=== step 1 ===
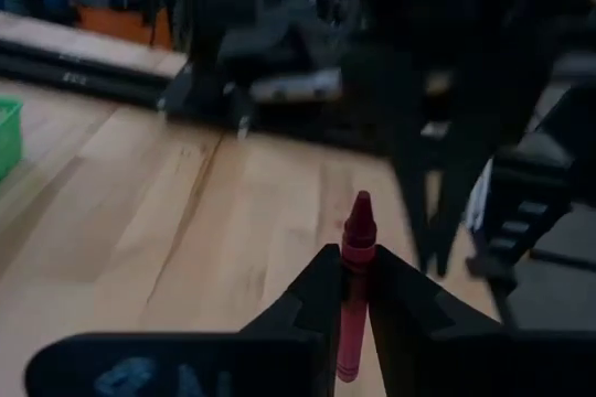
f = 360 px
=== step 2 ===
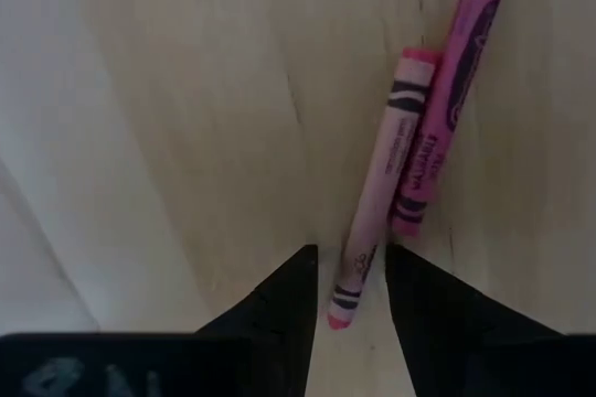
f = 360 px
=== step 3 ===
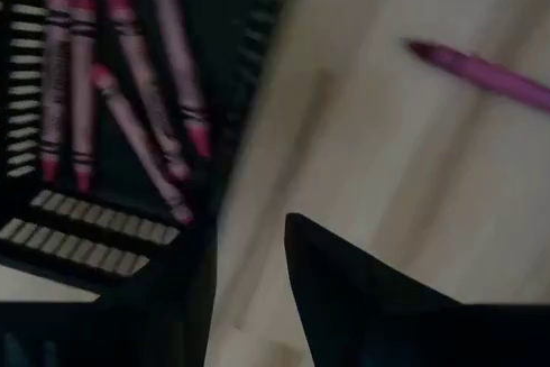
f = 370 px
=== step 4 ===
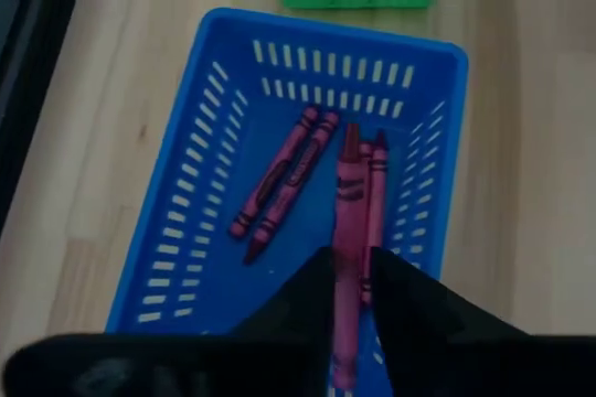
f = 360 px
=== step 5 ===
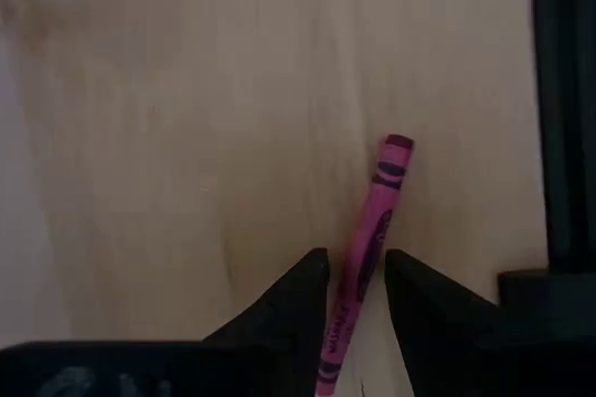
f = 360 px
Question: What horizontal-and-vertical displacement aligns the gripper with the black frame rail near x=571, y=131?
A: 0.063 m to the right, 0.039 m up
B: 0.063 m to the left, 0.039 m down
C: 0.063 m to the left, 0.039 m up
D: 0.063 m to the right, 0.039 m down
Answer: A

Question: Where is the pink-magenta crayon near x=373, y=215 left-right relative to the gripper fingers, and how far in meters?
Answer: 0.003 m to the right

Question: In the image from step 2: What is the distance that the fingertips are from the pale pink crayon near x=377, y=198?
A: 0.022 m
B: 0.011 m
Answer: A

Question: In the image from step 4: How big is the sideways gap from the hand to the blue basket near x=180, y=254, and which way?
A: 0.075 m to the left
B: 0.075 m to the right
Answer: A

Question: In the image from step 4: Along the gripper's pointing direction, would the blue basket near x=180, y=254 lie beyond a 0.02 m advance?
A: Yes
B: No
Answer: A

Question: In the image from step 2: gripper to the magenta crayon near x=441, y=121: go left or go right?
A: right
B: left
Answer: A

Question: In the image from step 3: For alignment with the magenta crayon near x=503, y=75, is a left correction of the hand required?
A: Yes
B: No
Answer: B

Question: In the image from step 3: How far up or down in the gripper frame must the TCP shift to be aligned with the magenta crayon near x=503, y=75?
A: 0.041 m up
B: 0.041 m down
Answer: A

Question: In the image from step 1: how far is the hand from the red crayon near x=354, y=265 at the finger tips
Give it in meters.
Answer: 0.017 m

